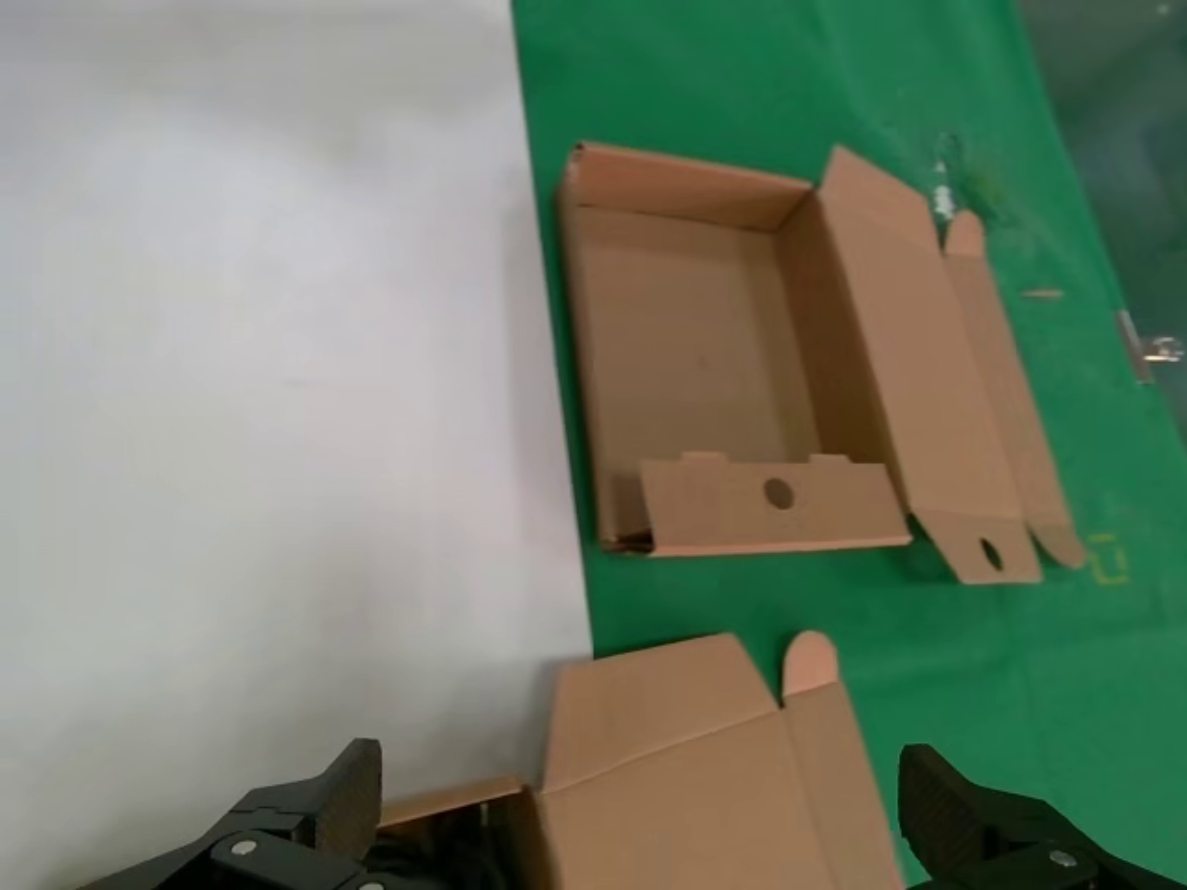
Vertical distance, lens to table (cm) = 36.2
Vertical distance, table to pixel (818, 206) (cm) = 4.2
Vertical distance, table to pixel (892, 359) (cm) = 3.8
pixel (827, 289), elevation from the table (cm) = 2.9
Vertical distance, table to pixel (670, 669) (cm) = 1.8
